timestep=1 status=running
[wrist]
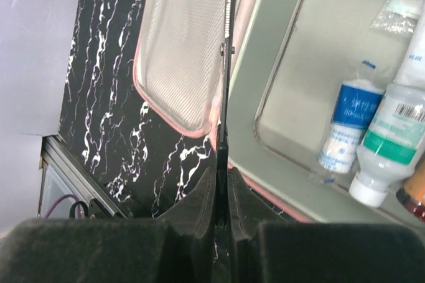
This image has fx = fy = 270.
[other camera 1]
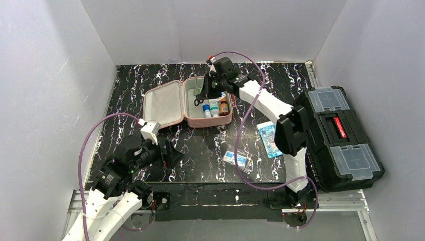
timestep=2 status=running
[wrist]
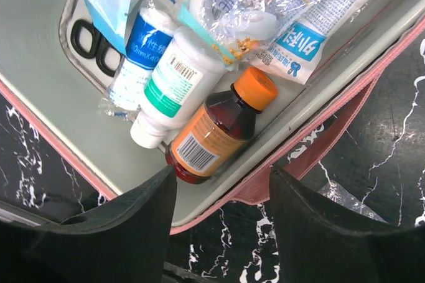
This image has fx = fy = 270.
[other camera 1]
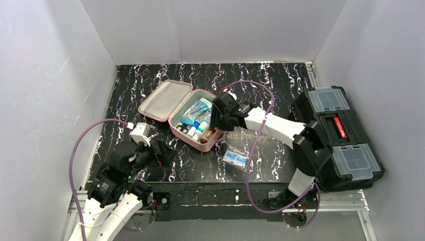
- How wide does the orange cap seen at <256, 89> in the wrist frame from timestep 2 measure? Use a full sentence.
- The physical width of the orange cap seen at <256, 89> in the wrist frame from timestep 2 comes out to 27 millimeters.
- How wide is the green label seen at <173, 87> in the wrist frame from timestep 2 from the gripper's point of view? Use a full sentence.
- The width of the green label seen at <173, 87> in the wrist frame from timestep 2 is 32 millimeters.
